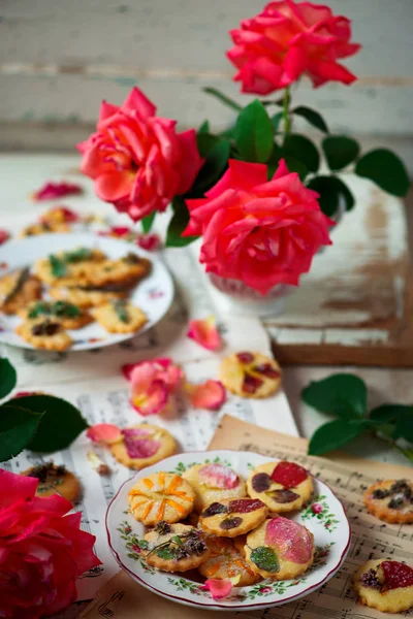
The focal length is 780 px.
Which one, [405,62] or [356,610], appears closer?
[356,610]

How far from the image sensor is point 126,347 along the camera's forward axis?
1245mm

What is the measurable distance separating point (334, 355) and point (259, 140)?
1.24 ft

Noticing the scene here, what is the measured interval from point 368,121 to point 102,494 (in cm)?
132

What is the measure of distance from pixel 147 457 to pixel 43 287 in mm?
455

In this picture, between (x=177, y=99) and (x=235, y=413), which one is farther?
(x=177, y=99)

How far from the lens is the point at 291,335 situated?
4.19ft

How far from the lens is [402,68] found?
6.16ft

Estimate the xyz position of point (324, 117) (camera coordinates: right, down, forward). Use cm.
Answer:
(30, -48, 196)

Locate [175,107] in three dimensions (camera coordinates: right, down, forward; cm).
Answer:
(-8, -51, 195)

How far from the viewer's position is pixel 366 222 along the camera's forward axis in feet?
5.29

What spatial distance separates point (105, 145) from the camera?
1.08m

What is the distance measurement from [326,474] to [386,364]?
12.8 inches

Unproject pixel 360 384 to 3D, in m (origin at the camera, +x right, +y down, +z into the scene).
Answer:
(0.22, 0.11, 1.13)

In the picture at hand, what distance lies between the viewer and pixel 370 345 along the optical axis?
1256 millimetres

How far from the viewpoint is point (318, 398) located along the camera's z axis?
1.13m

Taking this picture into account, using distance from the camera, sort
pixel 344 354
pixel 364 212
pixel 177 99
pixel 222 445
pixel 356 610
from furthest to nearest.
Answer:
pixel 177 99, pixel 364 212, pixel 344 354, pixel 222 445, pixel 356 610

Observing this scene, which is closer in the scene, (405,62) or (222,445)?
(222,445)

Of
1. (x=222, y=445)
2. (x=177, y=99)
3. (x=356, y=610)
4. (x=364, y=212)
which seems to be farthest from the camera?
(x=177, y=99)

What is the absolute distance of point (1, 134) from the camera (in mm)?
1960

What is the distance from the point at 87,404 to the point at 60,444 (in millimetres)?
182

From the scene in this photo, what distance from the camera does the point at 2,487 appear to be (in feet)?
2.36

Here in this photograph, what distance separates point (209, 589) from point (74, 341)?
1.71 ft
